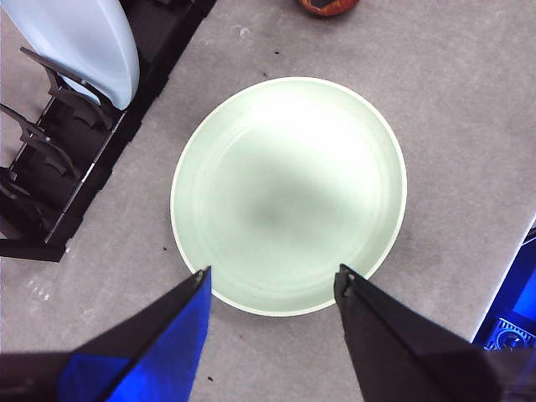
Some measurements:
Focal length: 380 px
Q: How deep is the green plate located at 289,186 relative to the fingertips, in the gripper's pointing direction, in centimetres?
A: 20.6 centimetres.
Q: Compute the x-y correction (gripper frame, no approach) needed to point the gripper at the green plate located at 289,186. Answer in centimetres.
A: 1.4 centimetres right, 3.4 centimetres down.
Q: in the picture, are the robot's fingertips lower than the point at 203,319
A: No.
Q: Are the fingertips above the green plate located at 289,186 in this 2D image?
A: No.
